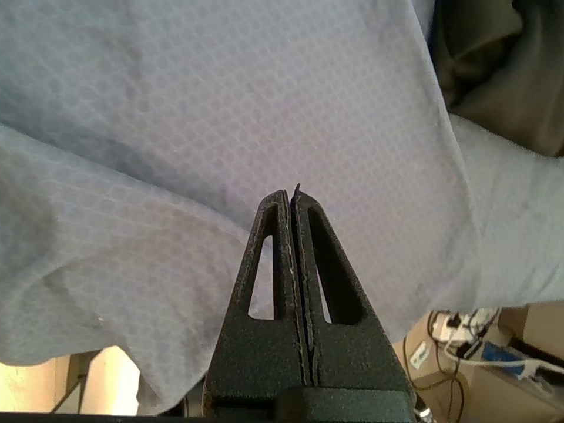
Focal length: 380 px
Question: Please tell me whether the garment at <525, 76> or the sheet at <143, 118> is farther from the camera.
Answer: the garment

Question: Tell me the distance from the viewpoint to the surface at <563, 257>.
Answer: ~0.454 m

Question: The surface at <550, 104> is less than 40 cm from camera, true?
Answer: yes

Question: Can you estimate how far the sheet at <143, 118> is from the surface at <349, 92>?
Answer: ~0.124 m

